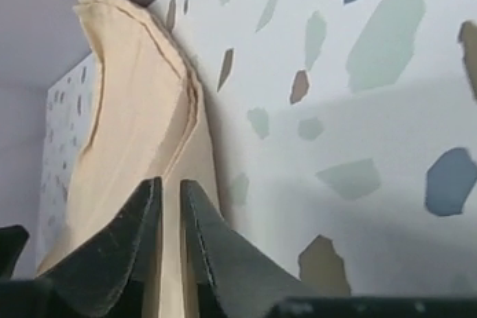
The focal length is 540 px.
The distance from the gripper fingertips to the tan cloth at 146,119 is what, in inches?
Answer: 5
